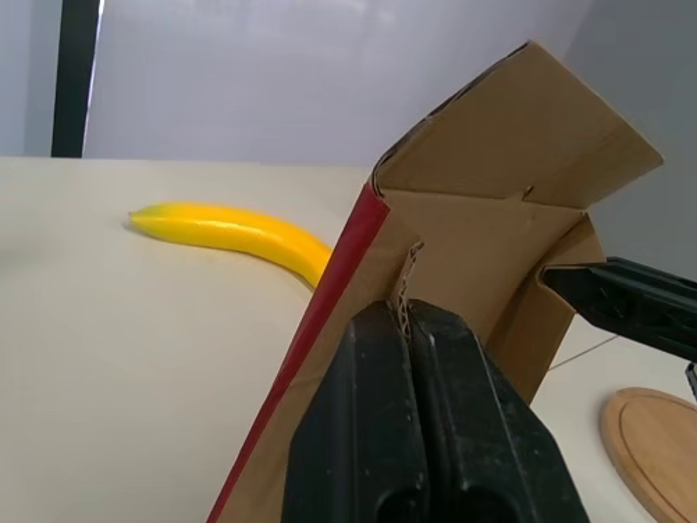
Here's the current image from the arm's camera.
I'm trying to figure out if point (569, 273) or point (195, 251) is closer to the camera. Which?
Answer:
Point (569, 273).
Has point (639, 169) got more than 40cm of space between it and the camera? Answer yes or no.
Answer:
No.
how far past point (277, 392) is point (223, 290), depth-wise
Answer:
33.1cm.
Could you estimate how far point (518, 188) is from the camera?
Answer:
14.6cm.
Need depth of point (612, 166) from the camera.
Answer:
17.1cm.
